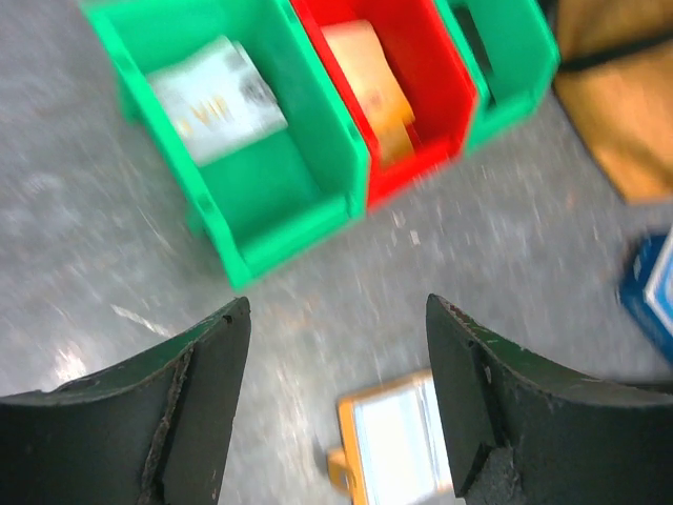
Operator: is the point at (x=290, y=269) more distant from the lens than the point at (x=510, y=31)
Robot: No
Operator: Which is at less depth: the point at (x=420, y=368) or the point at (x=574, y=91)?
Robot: point at (x=420, y=368)
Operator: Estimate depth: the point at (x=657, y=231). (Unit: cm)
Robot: 51.8
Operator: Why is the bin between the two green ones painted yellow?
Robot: The bin between the two green ones is actually red, not yellow.
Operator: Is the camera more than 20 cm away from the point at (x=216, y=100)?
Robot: Yes
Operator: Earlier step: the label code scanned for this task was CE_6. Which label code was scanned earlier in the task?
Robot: CE_6
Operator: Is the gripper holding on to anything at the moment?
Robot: No, nothing
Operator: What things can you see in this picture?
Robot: Green and red bins, a white packet, an orange-edged white object, a blue-and-white item, tan material, gripper fingers
